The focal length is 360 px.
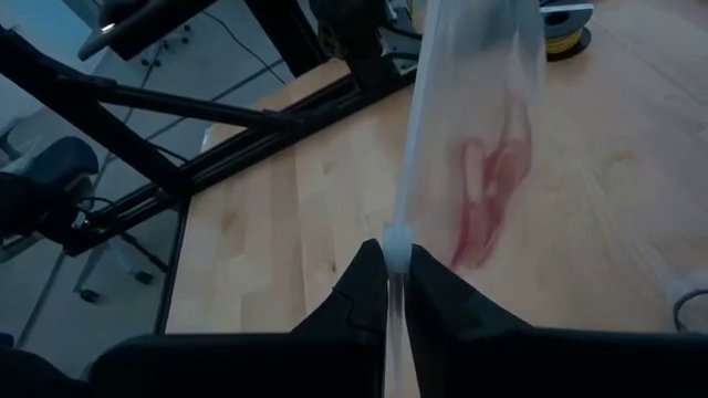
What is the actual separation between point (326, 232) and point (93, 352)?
169.0 centimetres

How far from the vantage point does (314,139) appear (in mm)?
538

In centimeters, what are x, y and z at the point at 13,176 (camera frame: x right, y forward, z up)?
(-55.5, 57.5, 3.9)

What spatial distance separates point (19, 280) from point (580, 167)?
302.0cm

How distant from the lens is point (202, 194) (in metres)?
0.588

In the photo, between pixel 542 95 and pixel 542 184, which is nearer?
pixel 542 184

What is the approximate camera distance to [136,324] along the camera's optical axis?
1529 millimetres

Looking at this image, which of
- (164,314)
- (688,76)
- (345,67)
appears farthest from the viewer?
(345,67)

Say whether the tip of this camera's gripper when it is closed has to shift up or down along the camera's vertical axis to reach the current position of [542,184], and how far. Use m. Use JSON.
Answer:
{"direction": "up", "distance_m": 0.034}

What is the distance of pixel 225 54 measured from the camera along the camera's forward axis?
2984mm

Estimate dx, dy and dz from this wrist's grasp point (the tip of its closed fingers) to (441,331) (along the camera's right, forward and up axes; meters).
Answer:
(0.005, -0.044, -0.005)

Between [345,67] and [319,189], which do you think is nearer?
[319,189]

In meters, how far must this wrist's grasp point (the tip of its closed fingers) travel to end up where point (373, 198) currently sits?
0.312

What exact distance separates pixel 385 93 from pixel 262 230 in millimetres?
258

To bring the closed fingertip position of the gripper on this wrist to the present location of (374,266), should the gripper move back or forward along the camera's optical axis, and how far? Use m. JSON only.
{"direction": "back", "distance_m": 0.022}

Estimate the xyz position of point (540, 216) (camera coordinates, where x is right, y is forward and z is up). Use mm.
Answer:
(164, 321, -14)

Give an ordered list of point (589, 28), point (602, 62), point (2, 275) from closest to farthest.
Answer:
1. point (602, 62)
2. point (589, 28)
3. point (2, 275)

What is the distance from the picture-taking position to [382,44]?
492mm

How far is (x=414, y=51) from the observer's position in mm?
500

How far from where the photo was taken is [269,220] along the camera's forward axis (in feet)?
1.570

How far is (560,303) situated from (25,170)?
1633 mm

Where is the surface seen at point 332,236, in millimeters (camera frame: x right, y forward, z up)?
(-29, 415, -41)

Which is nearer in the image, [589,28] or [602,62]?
[602,62]

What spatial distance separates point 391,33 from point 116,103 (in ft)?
1.246

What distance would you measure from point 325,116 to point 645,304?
426 millimetres

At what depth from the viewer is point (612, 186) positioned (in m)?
0.309

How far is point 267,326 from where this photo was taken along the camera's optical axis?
15.05 inches
